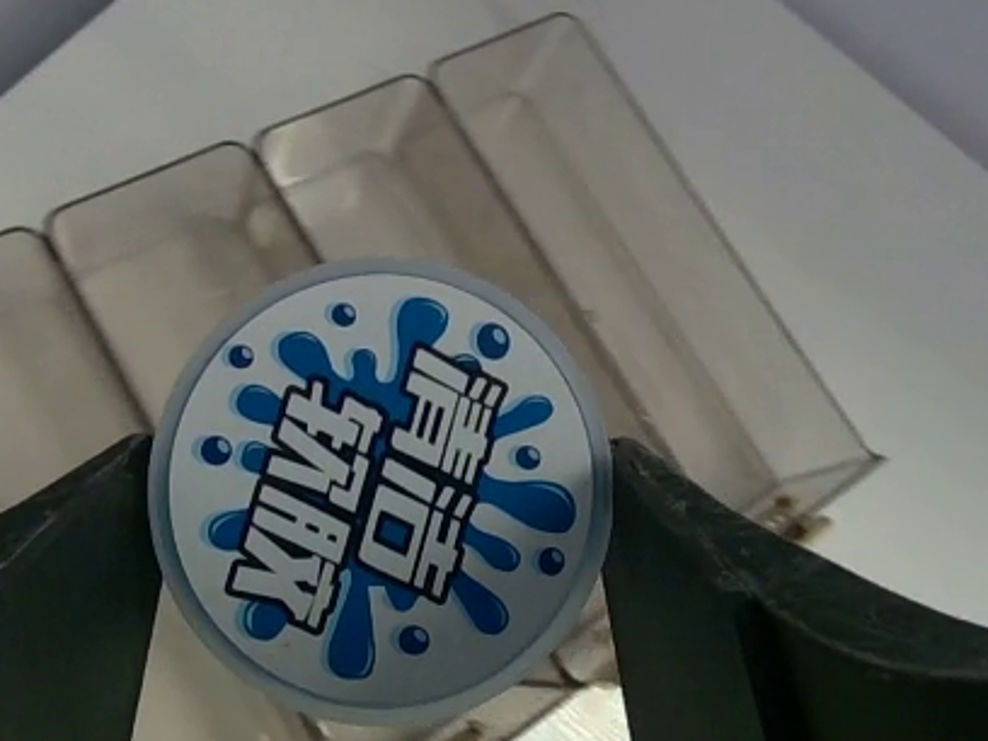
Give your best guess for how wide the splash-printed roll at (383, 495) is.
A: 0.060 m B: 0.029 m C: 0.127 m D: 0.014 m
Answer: A
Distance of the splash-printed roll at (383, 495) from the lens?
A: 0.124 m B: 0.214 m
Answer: A
